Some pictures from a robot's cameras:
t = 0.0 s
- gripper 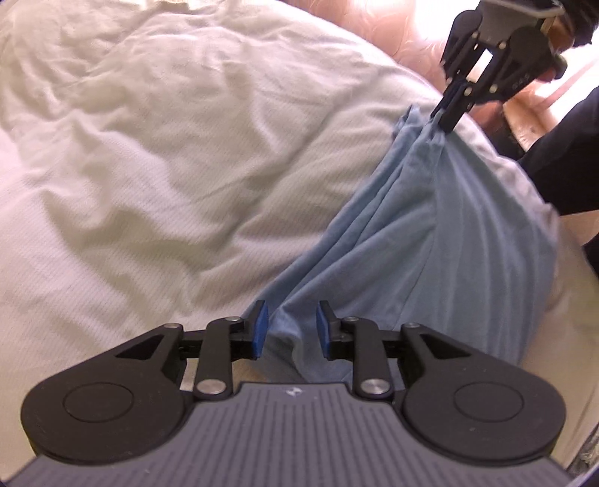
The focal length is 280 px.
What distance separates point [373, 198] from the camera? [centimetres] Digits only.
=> 19.7
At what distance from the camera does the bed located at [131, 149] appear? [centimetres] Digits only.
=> 20.9
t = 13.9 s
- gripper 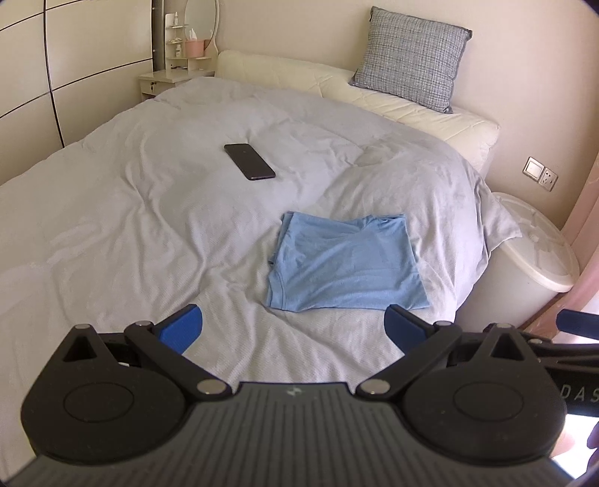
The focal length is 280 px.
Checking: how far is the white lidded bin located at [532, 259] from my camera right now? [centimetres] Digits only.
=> 65.9
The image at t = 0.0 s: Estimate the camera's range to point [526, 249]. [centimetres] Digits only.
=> 22.0
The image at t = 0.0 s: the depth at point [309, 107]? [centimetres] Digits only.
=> 23.2
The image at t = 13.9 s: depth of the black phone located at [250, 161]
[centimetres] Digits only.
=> 71.8
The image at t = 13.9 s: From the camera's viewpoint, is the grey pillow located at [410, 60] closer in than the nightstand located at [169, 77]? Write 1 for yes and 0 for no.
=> 1
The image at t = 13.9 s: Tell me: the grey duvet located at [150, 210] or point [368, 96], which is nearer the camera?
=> grey duvet located at [150, 210]
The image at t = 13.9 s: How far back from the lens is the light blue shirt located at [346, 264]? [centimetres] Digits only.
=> 55.4
